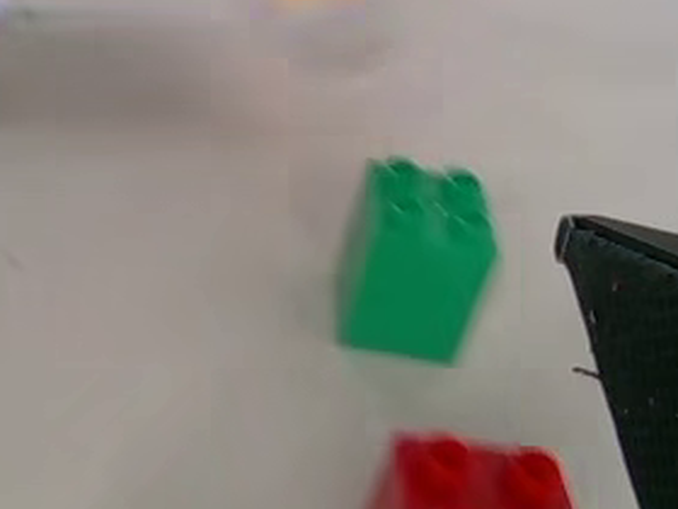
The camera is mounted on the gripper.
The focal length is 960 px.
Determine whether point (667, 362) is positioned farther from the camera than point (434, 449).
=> No
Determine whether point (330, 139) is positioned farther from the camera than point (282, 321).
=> Yes
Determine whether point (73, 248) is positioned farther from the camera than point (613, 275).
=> Yes
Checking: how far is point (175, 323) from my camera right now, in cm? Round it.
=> The camera depth at point (175, 323) is 25 centimetres.
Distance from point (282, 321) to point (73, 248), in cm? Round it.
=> Measured in 3D, the distance from point (73, 248) to point (282, 321) is 6 centimetres.
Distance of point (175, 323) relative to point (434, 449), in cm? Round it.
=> The direct distance between point (434, 449) and point (175, 323) works out to 9 centimetres.
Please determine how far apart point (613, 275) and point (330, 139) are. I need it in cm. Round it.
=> Measured in 3D, the distance from point (613, 275) to point (330, 139) is 24 centimetres.
